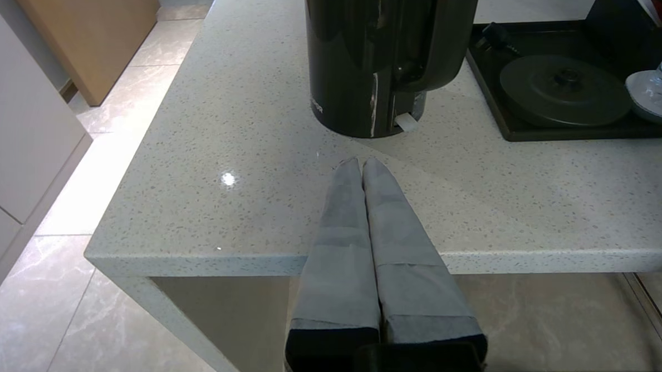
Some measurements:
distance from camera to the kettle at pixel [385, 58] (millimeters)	320
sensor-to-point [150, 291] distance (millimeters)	381
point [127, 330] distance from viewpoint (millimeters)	1249
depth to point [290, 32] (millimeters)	584
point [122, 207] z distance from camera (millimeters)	364
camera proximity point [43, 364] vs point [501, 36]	point [501, 36]
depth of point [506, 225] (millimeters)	326
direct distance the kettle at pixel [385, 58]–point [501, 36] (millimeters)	266
